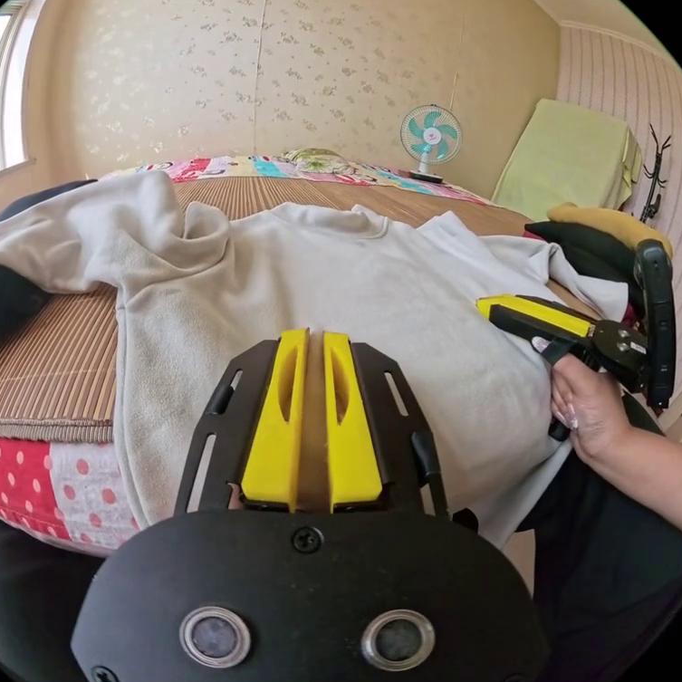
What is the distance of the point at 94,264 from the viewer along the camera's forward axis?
0.529 feet

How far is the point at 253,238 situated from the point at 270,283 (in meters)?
0.133

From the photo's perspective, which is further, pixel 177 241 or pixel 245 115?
pixel 245 115

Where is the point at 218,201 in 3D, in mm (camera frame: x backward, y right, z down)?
(-538, -300, -352)

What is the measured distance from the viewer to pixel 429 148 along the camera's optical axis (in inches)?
59.00

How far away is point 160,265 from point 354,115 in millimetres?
2015

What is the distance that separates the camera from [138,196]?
224mm

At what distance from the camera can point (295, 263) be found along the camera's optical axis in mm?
313

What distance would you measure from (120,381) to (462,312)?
34.0 cm

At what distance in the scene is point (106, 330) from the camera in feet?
0.573

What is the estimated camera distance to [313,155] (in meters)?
1.334

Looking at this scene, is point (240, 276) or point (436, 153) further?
point (436, 153)

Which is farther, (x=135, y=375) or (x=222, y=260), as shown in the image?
(x=222, y=260)

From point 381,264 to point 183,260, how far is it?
255 mm

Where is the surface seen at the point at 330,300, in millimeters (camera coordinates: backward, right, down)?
(-263, -11, -42)

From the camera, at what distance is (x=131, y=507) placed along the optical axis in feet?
0.323

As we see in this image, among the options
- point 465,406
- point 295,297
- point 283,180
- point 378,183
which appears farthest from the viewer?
point 378,183

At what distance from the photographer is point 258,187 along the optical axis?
27.70 inches

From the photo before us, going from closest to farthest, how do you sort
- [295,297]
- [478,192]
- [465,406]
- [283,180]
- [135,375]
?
[135,375], [465,406], [295,297], [283,180], [478,192]

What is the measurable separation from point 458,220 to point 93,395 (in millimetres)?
624

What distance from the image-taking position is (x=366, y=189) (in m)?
0.921

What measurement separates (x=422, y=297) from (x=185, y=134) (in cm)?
194.9

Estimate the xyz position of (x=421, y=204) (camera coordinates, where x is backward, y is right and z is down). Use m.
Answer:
(-0.860, 0.310, -0.509)
